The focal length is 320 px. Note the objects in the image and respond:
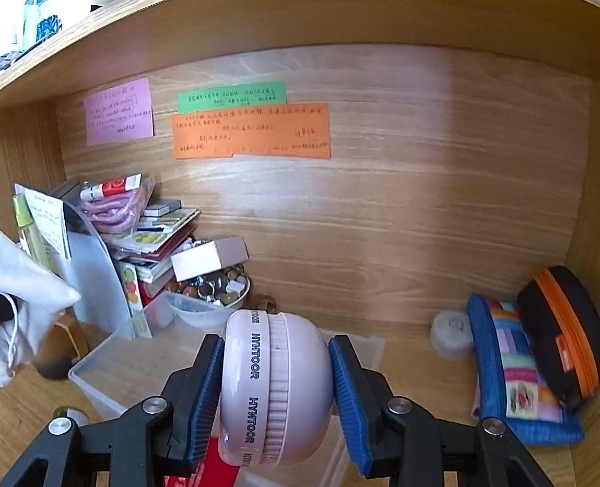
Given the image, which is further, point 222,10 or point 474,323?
point 474,323

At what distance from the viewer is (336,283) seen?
0.416 metres

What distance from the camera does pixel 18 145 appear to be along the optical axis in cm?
35.3

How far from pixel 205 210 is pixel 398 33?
12.81 inches

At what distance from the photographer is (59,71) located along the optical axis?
20.7 cm

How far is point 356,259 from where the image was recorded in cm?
39.8

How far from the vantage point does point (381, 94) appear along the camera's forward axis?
310 mm

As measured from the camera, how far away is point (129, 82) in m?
0.368

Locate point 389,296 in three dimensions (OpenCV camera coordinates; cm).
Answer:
(11.7, 6.8, 40.4)

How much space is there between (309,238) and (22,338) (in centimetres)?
32.9

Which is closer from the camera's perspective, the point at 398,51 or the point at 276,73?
the point at 398,51

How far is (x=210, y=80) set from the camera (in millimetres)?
346

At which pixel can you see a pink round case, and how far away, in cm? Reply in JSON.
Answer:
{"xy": [274, 388], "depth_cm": 8.7}

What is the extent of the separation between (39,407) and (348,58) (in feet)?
1.752

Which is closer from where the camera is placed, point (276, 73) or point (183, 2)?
point (183, 2)

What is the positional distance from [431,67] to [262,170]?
0.759 ft

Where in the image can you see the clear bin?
(112, 377)

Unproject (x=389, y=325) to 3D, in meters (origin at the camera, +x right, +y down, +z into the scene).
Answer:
(0.121, 0.108, 0.410)

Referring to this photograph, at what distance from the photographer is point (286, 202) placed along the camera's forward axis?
1.290 feet
